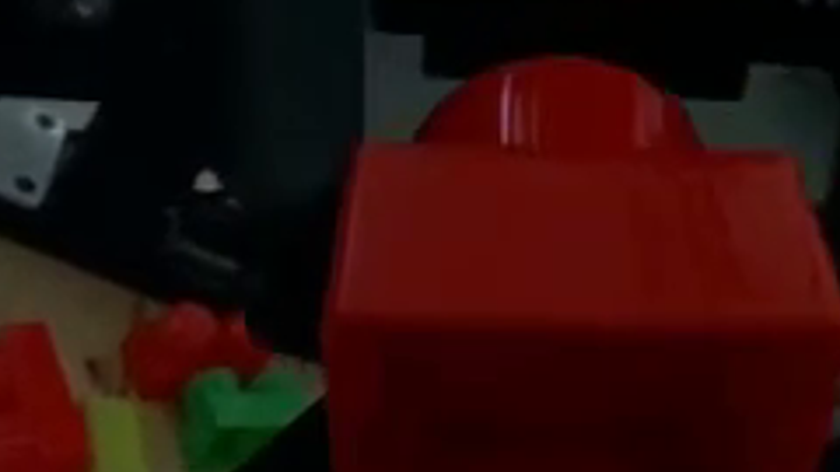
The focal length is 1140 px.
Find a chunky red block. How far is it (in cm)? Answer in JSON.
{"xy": [586, 312], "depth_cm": 6.6}
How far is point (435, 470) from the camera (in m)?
0.07
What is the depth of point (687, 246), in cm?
7.0
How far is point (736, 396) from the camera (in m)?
0.07
